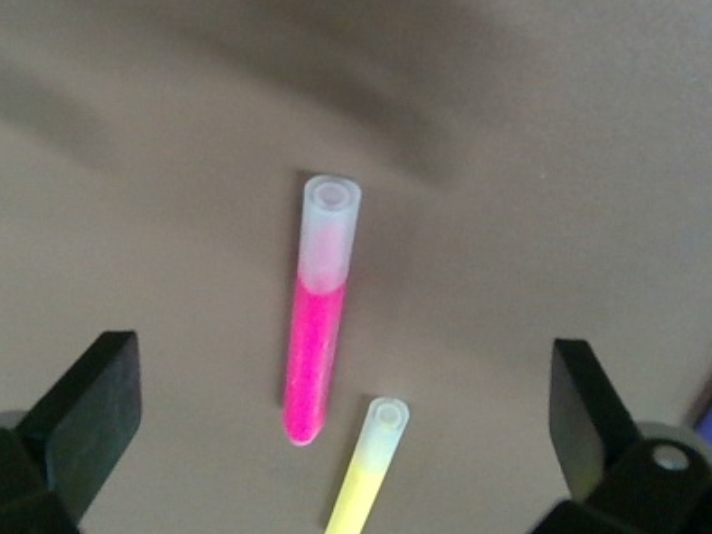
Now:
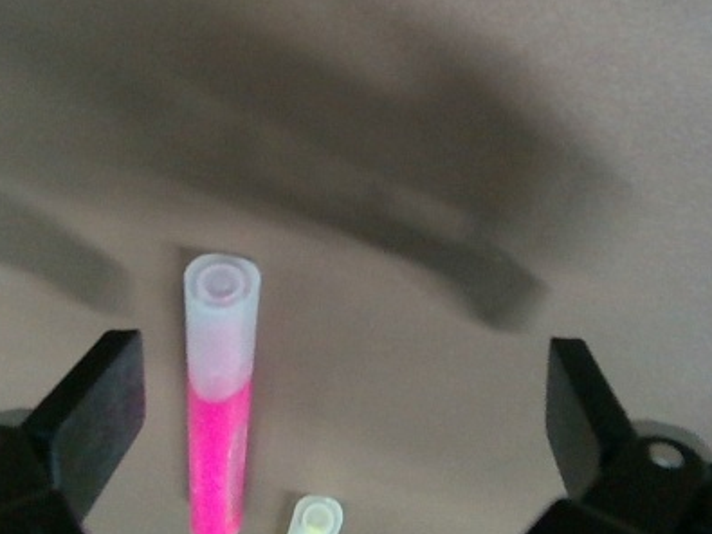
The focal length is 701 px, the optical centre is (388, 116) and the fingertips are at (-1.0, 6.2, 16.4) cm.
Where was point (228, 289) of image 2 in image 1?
[336, 200]
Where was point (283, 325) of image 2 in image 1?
[373, 235]
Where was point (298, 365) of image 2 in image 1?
[382, 271]
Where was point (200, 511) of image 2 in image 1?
[295, 402]
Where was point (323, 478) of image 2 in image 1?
[394, 378]
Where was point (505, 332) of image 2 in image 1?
[549, 244]
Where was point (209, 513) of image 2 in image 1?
[302, 403]
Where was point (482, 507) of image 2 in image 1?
[525, 409]
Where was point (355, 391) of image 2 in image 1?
[427, 295]
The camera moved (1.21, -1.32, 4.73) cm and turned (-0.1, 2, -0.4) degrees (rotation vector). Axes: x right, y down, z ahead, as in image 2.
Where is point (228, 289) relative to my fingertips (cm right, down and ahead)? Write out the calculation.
Same point in image 1: (336, 200)
Lens distortion: small
Without the rotation = (336, 200) rotated by (0.1, -2, 0.4) degrees = (311, 199)
Shift in y = 199 - 289 = -90 px
Pixels from centre = 199 - 116 = 83 px
Depth = (focal length * move down - pixels from centre * move ahead) / shift = (701 * (-1.32) - 83 * 4.73) / (-90) = (-925.32 - 392.59) / (-90) = -1317.91 / (-90) = 14.6 cm
Right of the camera = (x - centre x) * depth / focal length = (228 - 388) * 14.6 / 701 = -3.3 cm
Down from the camera = (y - centre y) * depth / focal length = (289 - 116) * 14.6 / 701 = 3.6 cm
From the fingertips = (right, down, depth) - fingertips = (-3.3, 3.6, 14.6) - (-1.0, 6.2, 16.4) = (-2.3, -2.6, -1.8) cm
Would the fingertips close on that exact spot? no
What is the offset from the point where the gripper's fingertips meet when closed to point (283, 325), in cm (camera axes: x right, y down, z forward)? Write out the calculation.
Same point in image 1: (373, 235)
Lens distortion: small
Without the rotation = (373, 235) rotated by (0.1, -2, 0.4) degrees = (348, 234)
Shift in y = 234 - 325 = -91 px
Pixels from centre = 234 - 116 = 118 px
Depth = (focal length * move down - pixels from centre * move ahead) / shift = (701 * (-1.32) - 118 * 4.73) / (-91) = (-925.32 - 558.14) / (-91) = -1483.46 / (-91) = 16.3 cm
Right of the camera = (x - centre x) * depth / focal length = (283 - 388) * 16.3 / 701 = -2.4 cm
Down from the camera = (y - centre y) * depth / focal length = (325 - 116) * 16.3 / 701 = 4.9 cm
From the fingertips = (right, down, depth) - fingertips = (-2.4, 4.9, 16.3) - (-1.0, 6.2, 16.4) = (-1.4, -1.3, -0.1) cm
Would the fingertips close on that exact spot? maybe
